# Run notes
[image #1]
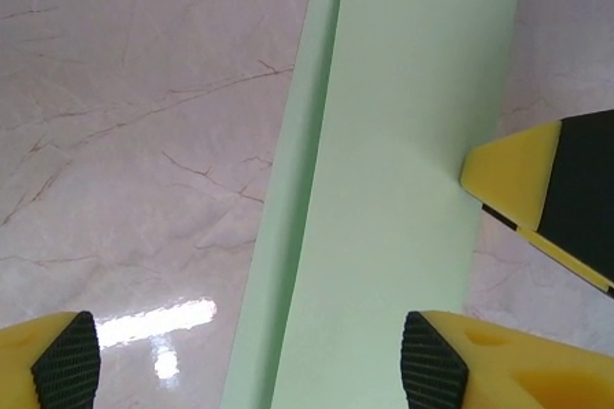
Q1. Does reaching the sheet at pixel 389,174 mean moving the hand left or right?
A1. right

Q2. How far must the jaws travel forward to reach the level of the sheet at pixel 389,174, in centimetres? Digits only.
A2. 11.2

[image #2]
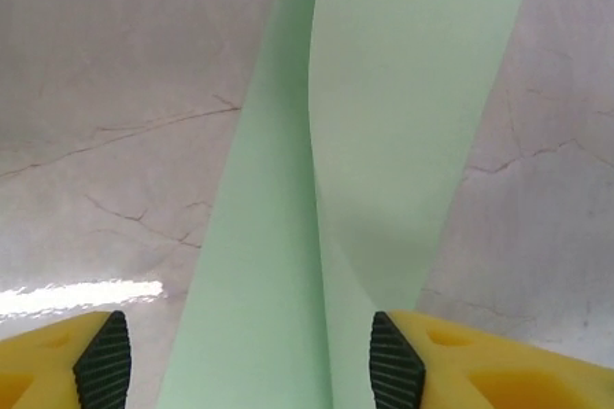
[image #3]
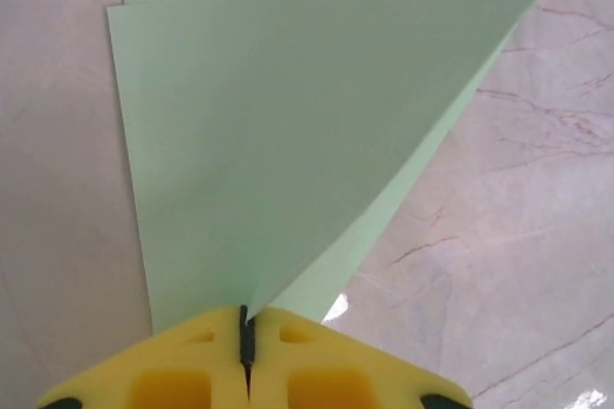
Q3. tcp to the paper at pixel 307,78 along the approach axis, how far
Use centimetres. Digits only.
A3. 3.3

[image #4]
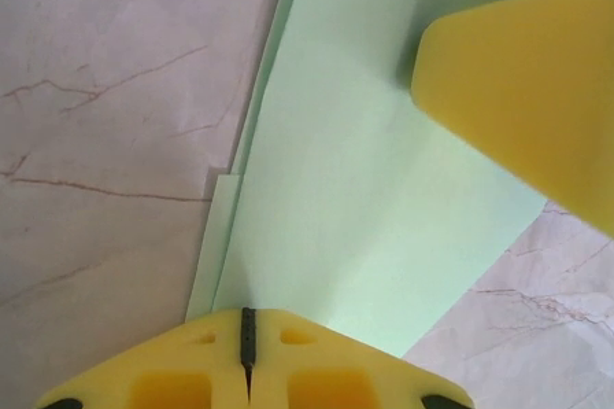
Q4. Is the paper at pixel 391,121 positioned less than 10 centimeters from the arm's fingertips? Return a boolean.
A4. true

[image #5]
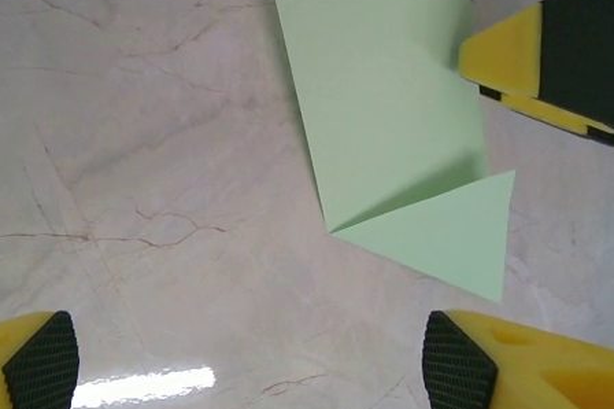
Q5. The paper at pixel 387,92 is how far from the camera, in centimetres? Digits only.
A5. 24.3

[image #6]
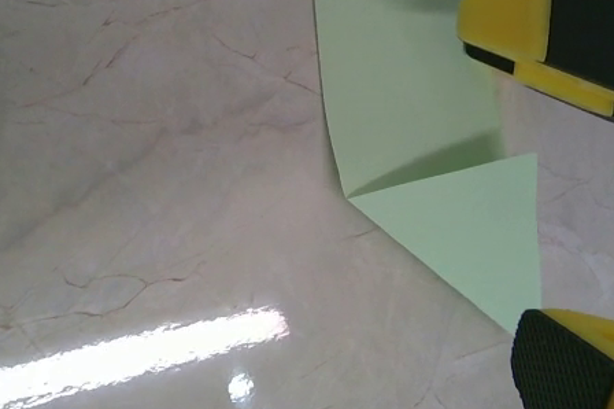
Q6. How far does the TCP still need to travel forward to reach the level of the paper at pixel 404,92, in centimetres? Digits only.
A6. 13.3

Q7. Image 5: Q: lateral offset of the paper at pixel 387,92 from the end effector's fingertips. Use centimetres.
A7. 6.4 to the right

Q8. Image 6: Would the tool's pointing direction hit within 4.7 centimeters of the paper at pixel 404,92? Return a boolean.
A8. false

